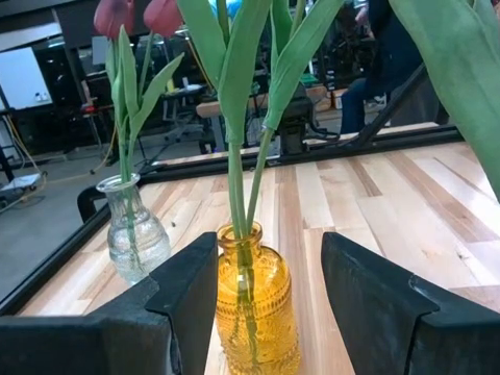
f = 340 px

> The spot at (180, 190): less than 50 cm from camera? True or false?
False
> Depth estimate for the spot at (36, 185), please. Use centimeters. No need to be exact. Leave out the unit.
411
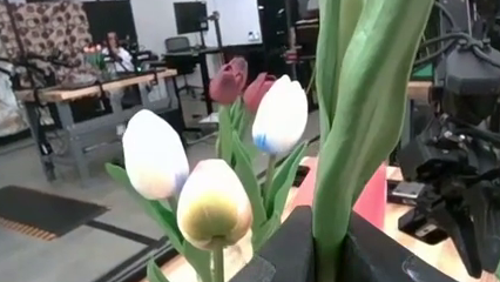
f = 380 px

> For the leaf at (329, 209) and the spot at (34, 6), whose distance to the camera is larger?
spot at (34, 6)
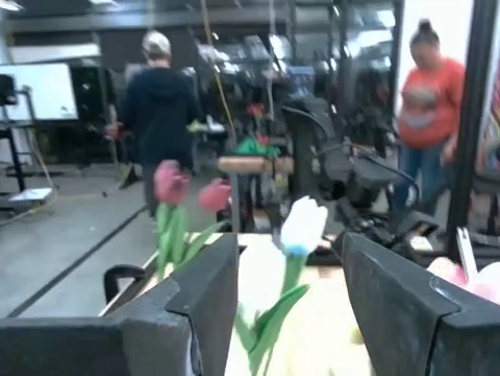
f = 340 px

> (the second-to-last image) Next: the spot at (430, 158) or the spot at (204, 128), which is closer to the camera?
spot at (430, 158)
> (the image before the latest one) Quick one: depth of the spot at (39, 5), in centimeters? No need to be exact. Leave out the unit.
393
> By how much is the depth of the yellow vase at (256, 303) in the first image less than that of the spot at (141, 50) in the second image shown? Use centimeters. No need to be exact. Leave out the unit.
401
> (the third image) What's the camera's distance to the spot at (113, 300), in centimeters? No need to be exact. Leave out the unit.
72
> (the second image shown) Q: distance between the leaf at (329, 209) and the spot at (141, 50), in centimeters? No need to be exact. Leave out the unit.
442
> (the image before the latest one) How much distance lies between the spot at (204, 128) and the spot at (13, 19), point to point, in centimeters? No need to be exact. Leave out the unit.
210
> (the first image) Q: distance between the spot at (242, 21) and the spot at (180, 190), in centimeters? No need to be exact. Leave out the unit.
59
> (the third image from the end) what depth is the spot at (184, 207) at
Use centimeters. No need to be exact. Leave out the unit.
63
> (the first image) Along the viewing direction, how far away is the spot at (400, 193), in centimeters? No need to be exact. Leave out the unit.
54
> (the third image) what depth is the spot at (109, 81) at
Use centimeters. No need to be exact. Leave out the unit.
498
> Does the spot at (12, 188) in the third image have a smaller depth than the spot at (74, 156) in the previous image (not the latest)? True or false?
False
